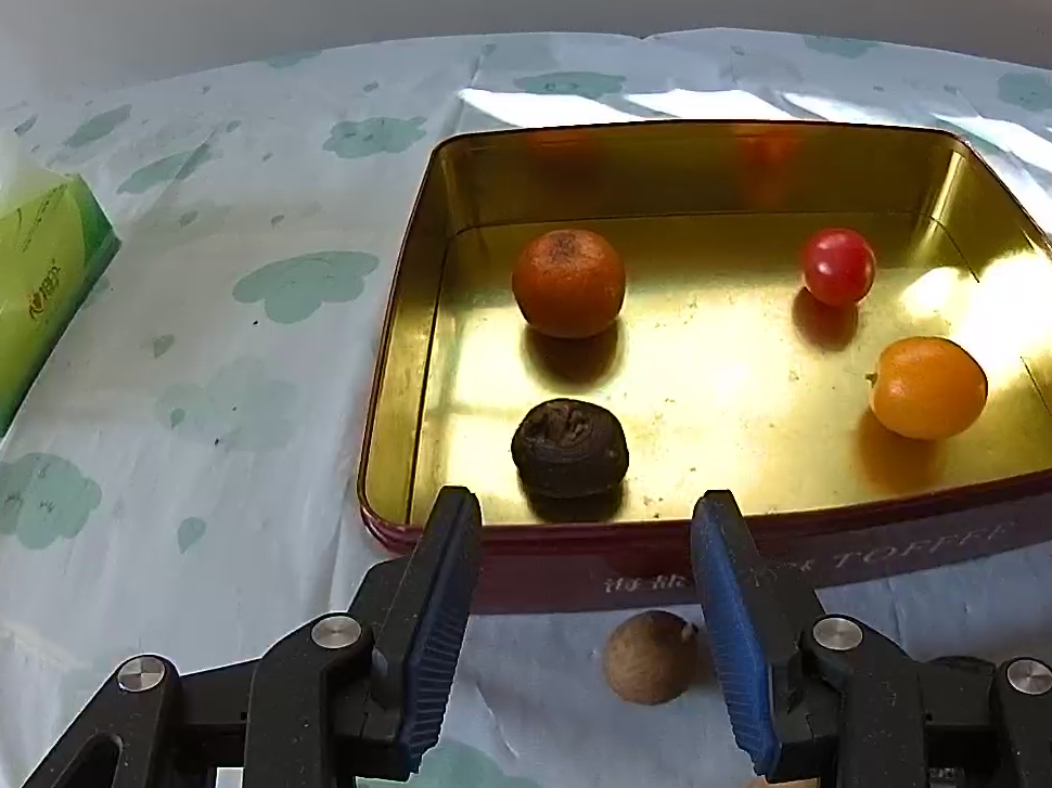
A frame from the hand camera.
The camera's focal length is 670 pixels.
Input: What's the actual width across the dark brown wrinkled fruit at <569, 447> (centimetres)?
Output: roughly 3.4 cm
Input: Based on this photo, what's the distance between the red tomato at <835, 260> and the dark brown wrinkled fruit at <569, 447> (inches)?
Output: roughly 5.0 in
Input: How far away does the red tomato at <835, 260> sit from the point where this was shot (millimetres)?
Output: roughly 241 mm
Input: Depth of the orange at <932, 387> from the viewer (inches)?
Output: roughly 7.5 in
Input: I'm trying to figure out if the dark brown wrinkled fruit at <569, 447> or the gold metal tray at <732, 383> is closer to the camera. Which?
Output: the dark brown wrinkled fruit
